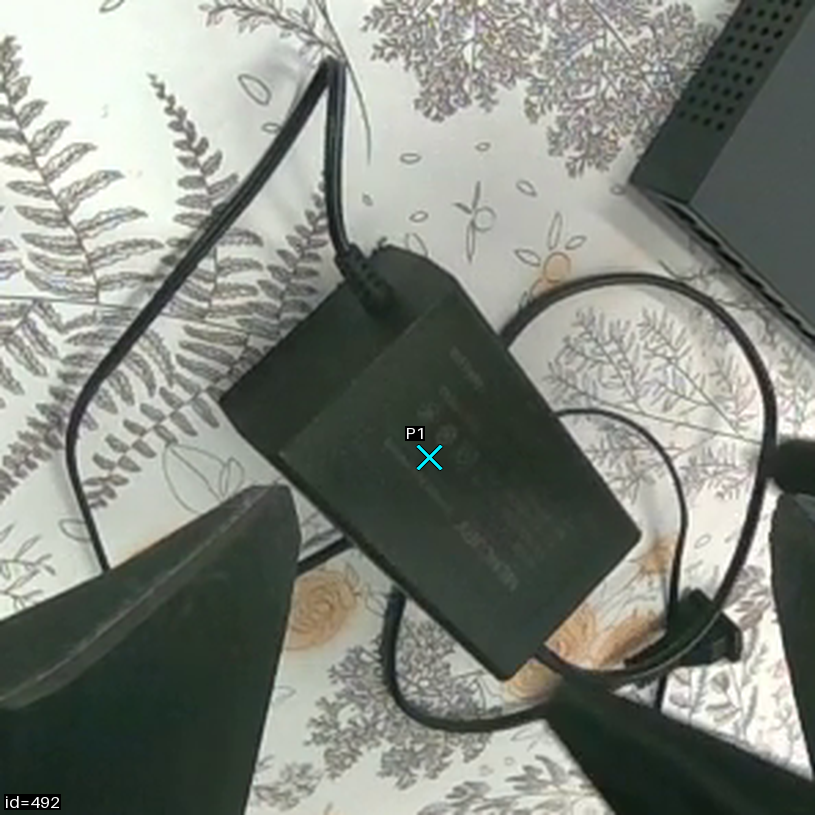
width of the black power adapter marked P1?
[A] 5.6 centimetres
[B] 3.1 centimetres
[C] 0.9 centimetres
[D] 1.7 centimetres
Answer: [A]
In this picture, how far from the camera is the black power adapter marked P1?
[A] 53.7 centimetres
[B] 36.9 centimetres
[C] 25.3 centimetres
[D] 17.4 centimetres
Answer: [C]
